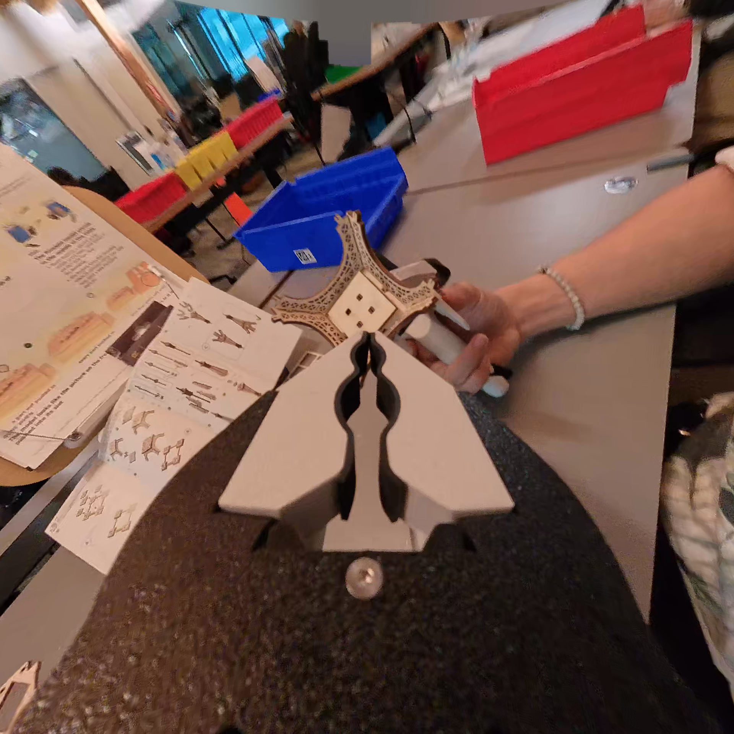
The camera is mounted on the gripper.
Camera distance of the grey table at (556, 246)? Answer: 39.1 centimeters, roughly.
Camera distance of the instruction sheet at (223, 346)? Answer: 41.6 centimeters, roughly.
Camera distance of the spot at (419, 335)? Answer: 23.5 centimeters, roughly.
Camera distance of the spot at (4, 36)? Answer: 410.2 centimeters, roughly.
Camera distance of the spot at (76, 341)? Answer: 38.6 centimeters, roughly.
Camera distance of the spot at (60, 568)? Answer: 38.9 centimeters, roughly.
